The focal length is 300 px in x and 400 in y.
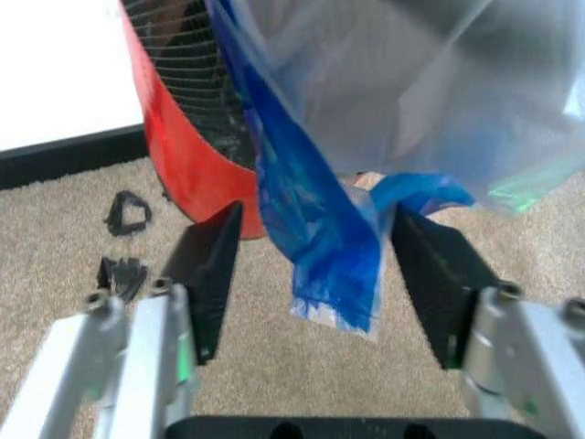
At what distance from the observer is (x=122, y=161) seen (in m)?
0.483

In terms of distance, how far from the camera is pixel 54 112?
0.409 meters

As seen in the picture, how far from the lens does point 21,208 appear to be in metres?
0.425

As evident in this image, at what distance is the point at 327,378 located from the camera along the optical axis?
37.8 centimetres

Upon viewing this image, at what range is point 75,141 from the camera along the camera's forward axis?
44.1 centimetres

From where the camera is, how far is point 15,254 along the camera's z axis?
1.289ft

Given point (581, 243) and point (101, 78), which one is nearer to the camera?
point (101, 78)

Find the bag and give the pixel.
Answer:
(316,230)

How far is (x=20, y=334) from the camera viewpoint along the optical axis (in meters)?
0.349

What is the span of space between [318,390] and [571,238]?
54.4 cm

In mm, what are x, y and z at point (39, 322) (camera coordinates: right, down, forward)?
(-306, 92, 358)

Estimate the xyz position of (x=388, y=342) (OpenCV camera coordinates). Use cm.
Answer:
(13.7, 12.7, 41.3)

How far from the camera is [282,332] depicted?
0.399 meters

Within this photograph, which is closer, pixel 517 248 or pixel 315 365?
pixel 315 365

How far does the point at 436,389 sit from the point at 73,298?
1.574 feet

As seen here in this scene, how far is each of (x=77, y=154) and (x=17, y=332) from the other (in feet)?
0.664

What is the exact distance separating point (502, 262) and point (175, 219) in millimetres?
546
